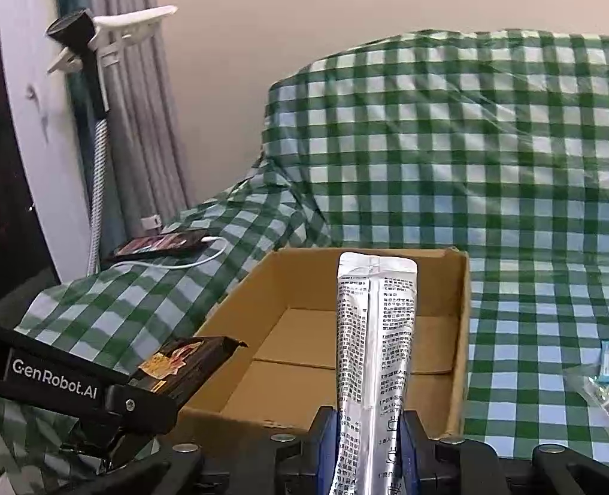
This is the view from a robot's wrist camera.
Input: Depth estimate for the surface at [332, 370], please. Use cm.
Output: Around 53.6 cm.
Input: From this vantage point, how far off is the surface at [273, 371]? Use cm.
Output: I'd say 55.0 cm.
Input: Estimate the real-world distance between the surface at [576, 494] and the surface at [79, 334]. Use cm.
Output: ~51.3 cm
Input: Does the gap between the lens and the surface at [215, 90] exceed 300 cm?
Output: no
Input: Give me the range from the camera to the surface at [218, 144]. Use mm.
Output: It's 1204 mm away.
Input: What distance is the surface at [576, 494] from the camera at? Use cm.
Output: 5.8 cm, roughly.
